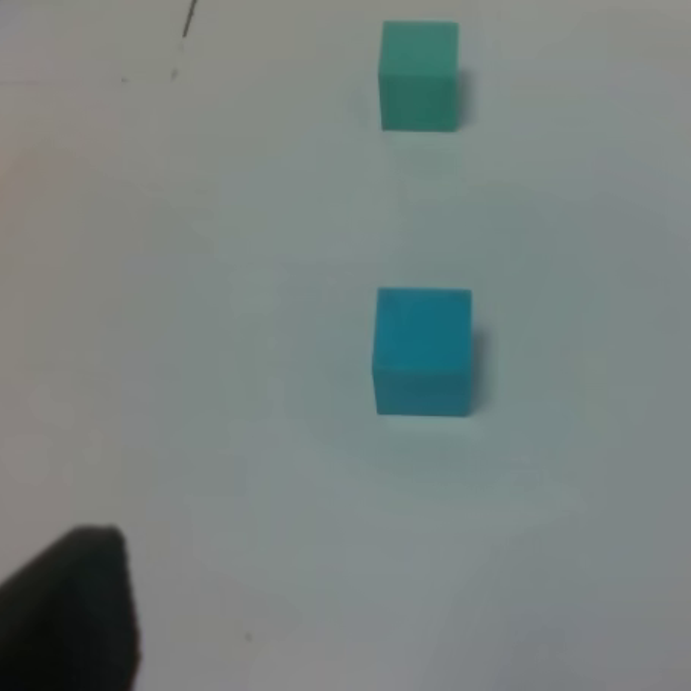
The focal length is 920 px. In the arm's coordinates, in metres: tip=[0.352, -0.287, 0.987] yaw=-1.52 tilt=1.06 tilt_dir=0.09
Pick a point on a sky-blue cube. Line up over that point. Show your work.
Sky-blue cube: at (424, 351)
Where the gripper would land: below the image
Offset right in the image ≈ -0.003 m
Offset up in the image ≈ 0.172 m
Image right, in the arm's axes = (cos(yaw), sin(yaw)) = (cos(-1.52), sin(-1.52)) = (0.051, -0.999)
Image up, in the arm's axes = (-sin(yaw), cos(yaw)) = (0.999, 0.051)
Move = offset right × image right + offset up × image up = -0.003 × (0.051, -0.999) + 0.172 × (0.999, 0.051) = (0.172, 0.012) m
New position = tip + move = (0.352, -0.287) + (0.172, 0.012) = (0.524, -0.275) m
Length of the move = √(0.172² + 0.012²) = 0.172 m
Lined up before moving (within 0.02 m)? 0.172 ≥ 0.02, so no
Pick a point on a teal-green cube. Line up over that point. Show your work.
Teal-green cube: at (421, 73)
Where the gripper would land: below the image
Offset right in the image ≈ -0.001 m
Offset up in the image ≈ 0.344 m
Image right, in the arm's axes = (cos(yaw), sin(yaw)) = (cos(-1.52), sin(-1.52)) = (0.051, -0.999)
Image up, in the arm's axes = (-sin(yaw), cos(yaw)) = (0.999, 0.051)
Move = offset right × image right + offset up × image up = -0.001 × (0.051, -0.999) + 0.344 × (0.999, 0.051) = (0.344, 0.019) m
New position = tip + move = (0.352, -0.287) + (0.344, 0.019) = (0.696, -0.268) m
Length of the move = √(0.344² + 0.019²) = 0.345 m
Lined up before moving (within 0.02 m)? 0.345 ≥ 0.02, so no
